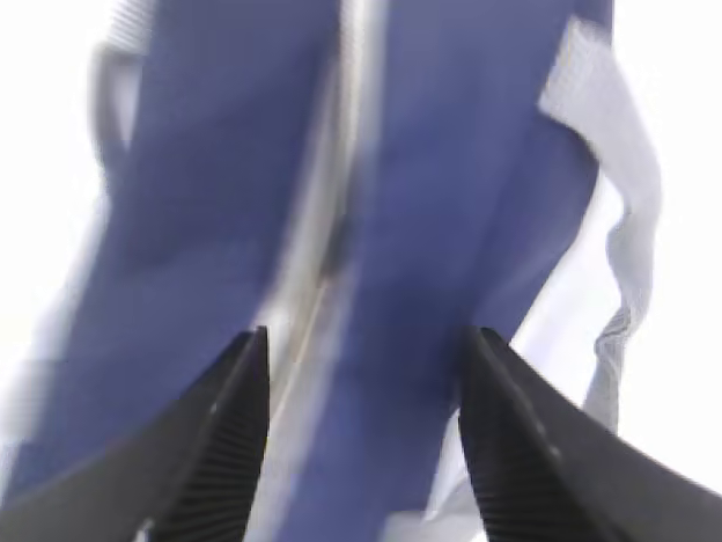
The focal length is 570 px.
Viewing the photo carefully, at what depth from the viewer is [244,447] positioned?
0.101m

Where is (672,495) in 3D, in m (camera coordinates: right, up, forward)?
(0.035, -0.025, 0.065)

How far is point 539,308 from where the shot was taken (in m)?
0.348

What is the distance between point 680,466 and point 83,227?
0.390 meters

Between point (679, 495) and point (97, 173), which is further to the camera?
point (97, 173)

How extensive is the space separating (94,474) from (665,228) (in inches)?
13.73

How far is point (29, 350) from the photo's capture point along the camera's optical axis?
0.366 metres

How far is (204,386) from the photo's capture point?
0.094 metres

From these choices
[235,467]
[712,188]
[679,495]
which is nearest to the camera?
[679,495]

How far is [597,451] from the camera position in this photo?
7.6cm

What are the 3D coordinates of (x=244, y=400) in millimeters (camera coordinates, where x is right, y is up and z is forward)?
(-20, -22, 100)

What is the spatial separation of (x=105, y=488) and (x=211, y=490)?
17mm

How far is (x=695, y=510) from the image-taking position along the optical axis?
61mm

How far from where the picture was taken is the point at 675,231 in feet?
1.116

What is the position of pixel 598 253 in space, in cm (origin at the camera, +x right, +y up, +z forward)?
(14.4, 1.1, 34.5)

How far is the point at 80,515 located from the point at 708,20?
16.04 inches

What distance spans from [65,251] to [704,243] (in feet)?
1.286

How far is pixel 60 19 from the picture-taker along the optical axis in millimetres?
367

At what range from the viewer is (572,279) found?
345 mm

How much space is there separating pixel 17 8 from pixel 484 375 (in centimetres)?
40.8

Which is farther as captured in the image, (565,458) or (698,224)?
(698,224)

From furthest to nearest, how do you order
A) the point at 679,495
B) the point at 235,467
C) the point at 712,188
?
the point at 712,188
the point at 235,467
the point at 679,495

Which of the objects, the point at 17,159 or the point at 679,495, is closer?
the point at 679,495
